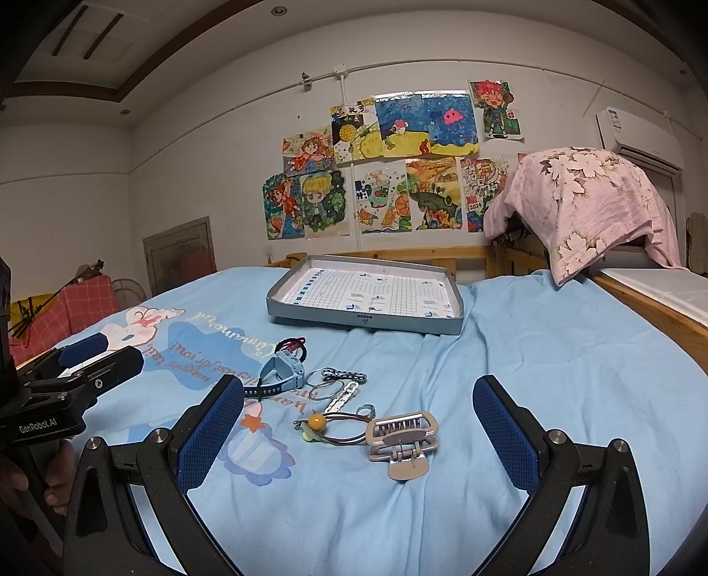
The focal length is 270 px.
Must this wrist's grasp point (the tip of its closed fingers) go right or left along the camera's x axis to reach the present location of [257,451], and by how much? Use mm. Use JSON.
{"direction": "left", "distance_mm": 83}

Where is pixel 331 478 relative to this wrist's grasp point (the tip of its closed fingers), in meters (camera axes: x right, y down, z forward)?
(-0.020, 0.103, 0.051)

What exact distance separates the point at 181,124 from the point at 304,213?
4.643 feet

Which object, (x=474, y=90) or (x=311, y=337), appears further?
(x=474, y=90)

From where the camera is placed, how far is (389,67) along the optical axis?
42.10 inches

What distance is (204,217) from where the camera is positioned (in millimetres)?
1609

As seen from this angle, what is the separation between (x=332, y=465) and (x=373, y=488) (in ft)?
0.137

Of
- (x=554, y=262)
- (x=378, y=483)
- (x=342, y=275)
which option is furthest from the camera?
(x=342, y=275)

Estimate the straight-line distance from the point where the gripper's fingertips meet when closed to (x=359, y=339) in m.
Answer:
0.313

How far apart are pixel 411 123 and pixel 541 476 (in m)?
1.458

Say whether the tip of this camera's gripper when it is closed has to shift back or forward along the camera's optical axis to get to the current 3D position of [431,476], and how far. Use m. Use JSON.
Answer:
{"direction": "forward", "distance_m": 0.045}

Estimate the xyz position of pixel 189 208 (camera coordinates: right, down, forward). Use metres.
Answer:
(-1.210, -0.656, 1.629)

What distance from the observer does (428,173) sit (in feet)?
3.946

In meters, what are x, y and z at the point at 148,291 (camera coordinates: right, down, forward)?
(-1.922, -0.075, 1.992)

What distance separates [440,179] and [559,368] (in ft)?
3.907

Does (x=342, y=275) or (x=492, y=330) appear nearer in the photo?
(x=492, y=330)

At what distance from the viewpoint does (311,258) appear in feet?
2.229

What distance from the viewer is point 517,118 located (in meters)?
0.983

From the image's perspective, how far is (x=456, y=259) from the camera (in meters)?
1.242

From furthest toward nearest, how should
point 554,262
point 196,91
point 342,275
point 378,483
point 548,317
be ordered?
point 196,91, point 342,275, point 554,262, point 548,317, point 378,483

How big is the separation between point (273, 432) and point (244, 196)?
1594mm

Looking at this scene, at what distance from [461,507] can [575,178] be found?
2.262 ft

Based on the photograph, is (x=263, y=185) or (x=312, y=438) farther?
(x=263, y=185)

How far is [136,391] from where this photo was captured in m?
0.244

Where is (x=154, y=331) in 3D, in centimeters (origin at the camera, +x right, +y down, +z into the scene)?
(-35.1, 5.6, 37.8)

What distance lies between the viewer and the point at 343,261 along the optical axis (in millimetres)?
672

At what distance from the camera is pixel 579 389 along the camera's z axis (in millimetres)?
184
